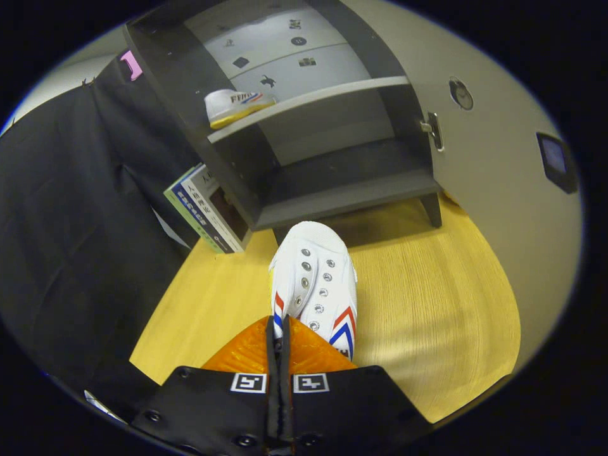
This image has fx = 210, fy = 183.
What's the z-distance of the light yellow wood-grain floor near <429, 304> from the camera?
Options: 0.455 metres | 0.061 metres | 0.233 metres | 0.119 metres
0.233 metres

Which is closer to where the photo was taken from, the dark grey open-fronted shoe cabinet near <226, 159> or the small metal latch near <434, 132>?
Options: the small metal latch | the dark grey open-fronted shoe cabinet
the small metal latch

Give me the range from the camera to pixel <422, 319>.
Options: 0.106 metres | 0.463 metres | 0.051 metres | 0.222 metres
0.222 metres

